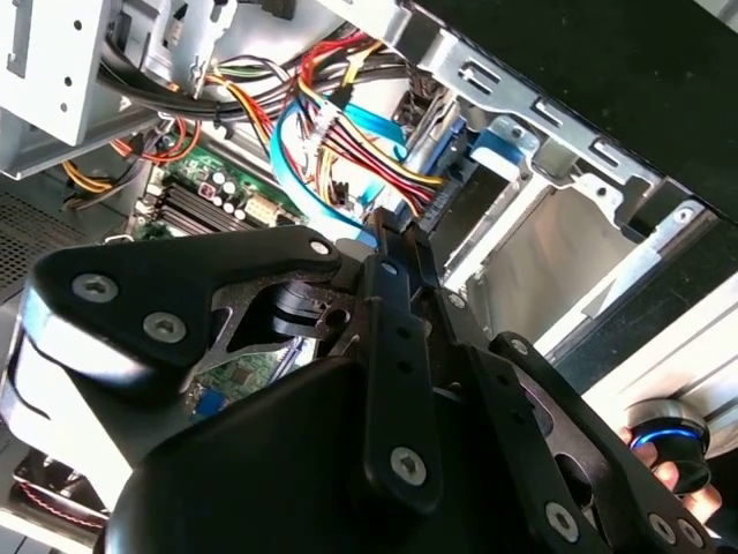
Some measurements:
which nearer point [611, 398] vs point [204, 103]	point [204, 103]
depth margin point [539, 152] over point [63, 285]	88 millimeters
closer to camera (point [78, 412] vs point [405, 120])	point [78, 412]
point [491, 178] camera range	164 millimeters
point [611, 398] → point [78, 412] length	434 millimeters
